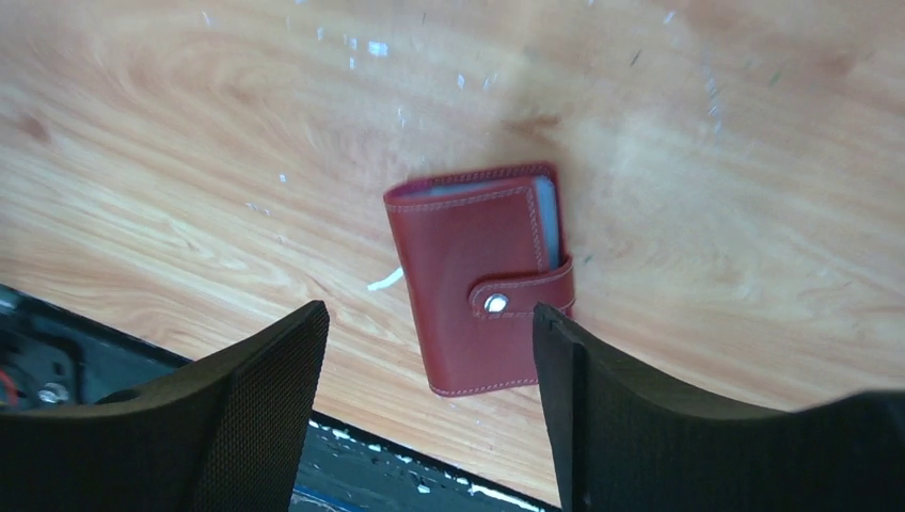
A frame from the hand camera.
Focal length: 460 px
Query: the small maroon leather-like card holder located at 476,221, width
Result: 72mm
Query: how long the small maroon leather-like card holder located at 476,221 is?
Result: 103mm
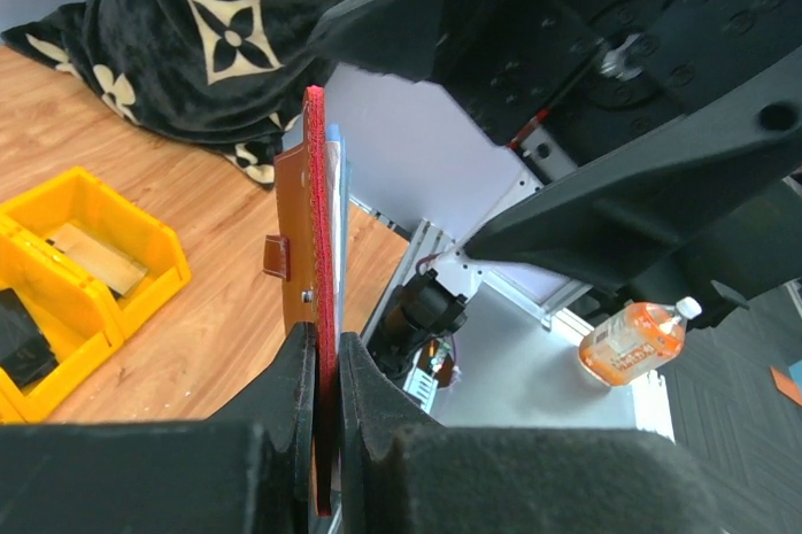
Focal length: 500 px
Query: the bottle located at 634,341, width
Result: 111mm
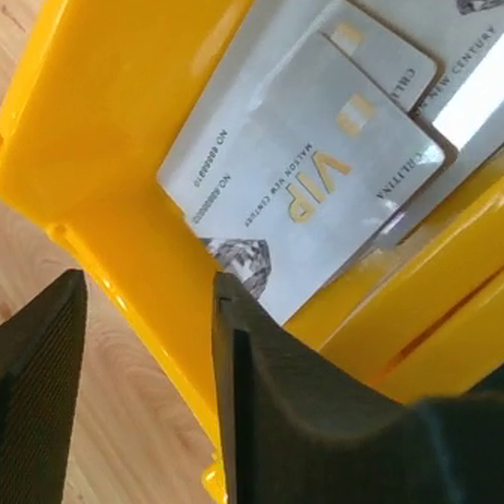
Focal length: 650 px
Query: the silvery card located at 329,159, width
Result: 55mm
